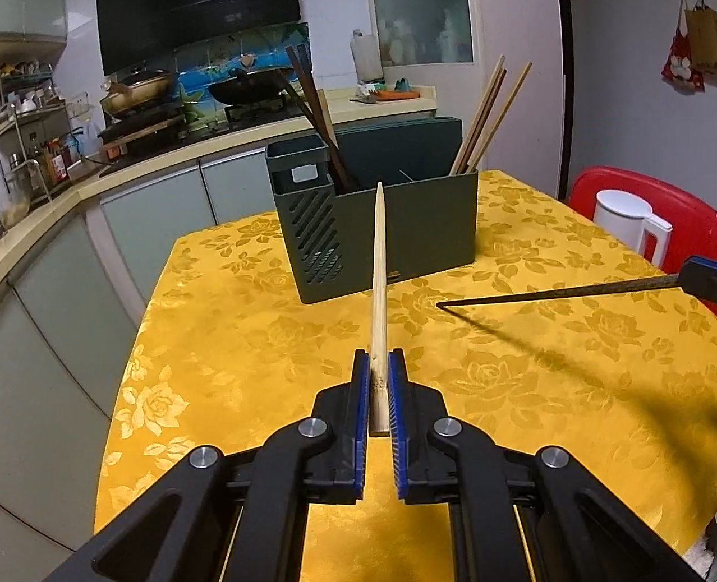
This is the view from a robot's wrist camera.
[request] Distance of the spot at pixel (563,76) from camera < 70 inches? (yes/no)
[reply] yes
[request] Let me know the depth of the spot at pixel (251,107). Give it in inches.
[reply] approximately 43.3 inches
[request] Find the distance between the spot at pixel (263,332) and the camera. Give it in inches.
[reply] approximately 13.6 inches
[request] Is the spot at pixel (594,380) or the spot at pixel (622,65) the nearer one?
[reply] the spot at pixel (594,380)
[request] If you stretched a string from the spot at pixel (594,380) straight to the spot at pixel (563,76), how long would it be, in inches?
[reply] approximately 38.0 inches
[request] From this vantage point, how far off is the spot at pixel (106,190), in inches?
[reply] approximately 32.6 inches
